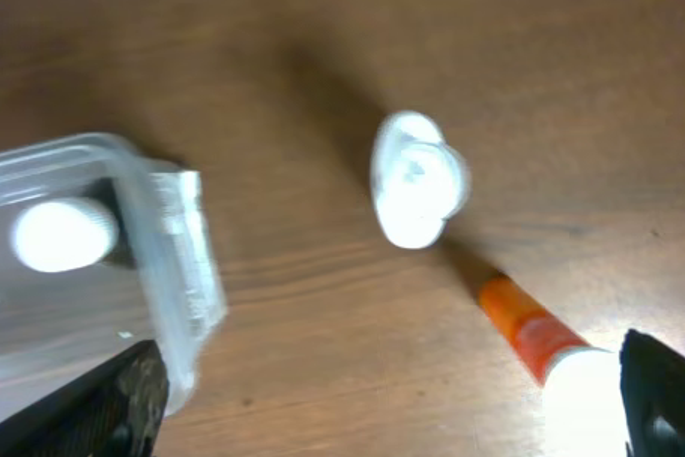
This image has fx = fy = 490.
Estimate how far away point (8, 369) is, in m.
0.319
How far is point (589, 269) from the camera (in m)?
0.318
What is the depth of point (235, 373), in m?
0.320
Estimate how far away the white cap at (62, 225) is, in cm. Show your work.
Actual span: about 2.9 cm
Edges: (57, 201), (71, 269)
Span in pixels = sqrt((71 - 57)^2 + (269 - 201)^2) = 69 px
Depth = focal length * actual span / span in pixels = 490 * 2.9 / 69 = 20.6 cm
